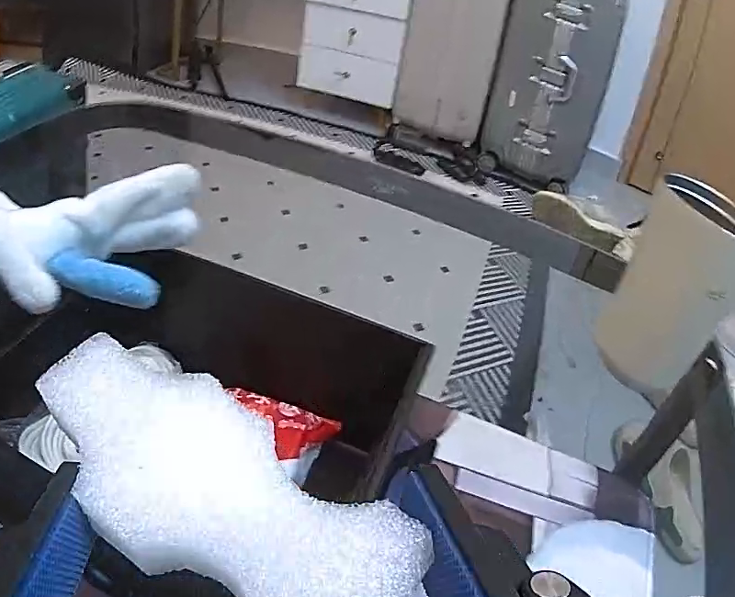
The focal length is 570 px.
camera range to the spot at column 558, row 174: 1733 mm.
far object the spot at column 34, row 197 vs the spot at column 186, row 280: The spot at column 34, row 197.
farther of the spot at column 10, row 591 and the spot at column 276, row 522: The spot at column 276, row 522.
